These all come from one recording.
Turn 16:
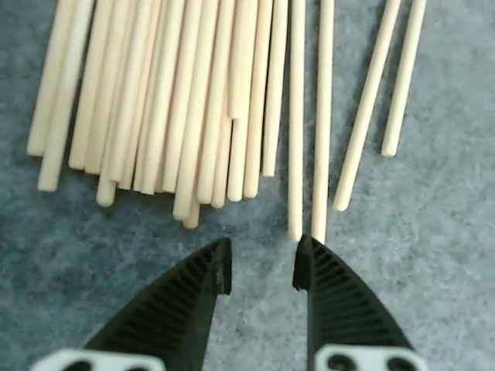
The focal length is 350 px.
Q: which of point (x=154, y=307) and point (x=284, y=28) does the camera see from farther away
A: point (x=284, y=28)
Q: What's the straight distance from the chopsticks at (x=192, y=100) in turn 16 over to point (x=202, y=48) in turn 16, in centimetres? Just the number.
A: 2.3
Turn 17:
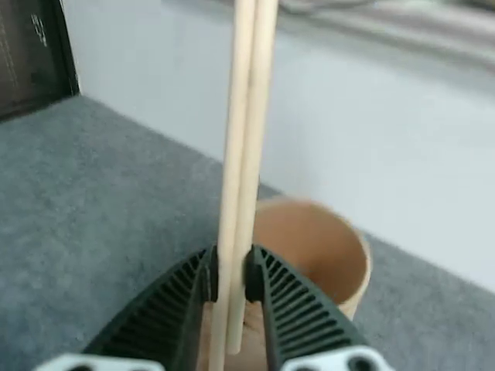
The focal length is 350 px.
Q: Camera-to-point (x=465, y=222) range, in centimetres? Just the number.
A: 40.0
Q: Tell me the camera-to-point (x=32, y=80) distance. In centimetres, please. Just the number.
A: 66.5
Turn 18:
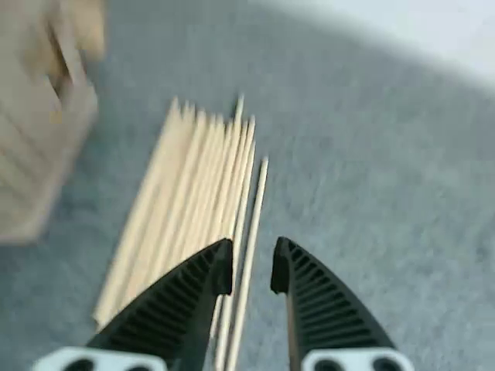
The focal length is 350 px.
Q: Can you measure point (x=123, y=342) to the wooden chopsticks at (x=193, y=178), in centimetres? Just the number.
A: 24.4
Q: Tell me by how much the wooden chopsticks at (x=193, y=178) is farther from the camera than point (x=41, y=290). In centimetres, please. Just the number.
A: 6.4
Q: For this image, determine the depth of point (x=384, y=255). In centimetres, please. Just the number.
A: 33.7
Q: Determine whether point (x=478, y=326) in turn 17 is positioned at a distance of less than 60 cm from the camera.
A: Yes.
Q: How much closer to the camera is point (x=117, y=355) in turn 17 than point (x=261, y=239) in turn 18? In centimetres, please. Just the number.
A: 23.6
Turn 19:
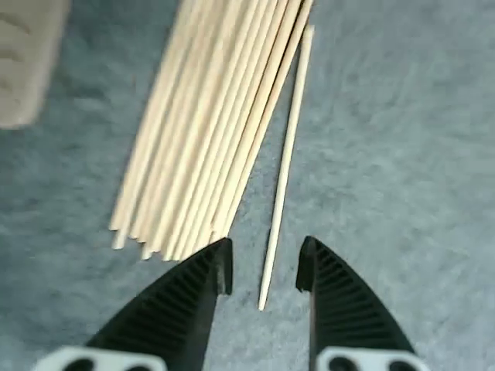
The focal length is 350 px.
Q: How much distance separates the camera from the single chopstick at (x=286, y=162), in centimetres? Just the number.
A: 24.6
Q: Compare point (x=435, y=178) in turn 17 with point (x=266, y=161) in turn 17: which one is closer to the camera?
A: point (x=435, y=178) in turn 17
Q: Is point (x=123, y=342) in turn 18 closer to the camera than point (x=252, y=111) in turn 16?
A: Yes.
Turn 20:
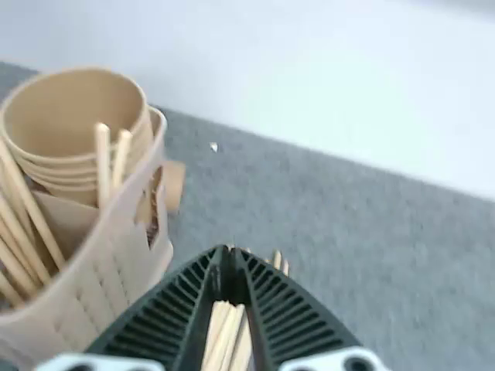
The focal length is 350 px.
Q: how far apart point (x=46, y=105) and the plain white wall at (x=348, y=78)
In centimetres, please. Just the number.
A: 29.5
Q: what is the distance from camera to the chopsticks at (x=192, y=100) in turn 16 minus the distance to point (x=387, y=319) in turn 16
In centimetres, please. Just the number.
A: 5.3
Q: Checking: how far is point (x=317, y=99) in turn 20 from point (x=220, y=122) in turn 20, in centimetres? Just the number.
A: 13.4
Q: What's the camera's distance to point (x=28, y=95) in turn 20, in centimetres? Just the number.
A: 19.1
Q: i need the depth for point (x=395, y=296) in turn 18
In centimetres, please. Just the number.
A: 32.4
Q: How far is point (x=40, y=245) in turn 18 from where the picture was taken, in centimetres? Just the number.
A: 26.6
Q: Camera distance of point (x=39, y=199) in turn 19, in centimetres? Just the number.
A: 22.7
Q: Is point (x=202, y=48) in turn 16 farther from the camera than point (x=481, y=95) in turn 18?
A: No.
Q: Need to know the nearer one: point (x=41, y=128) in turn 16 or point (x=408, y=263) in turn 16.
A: point (x=41, y=128) in turn 16
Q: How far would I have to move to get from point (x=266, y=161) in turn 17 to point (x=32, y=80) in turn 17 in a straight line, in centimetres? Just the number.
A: 49.0
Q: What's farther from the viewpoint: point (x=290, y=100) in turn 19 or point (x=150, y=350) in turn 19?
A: point (x=290, y=100) in turn 19
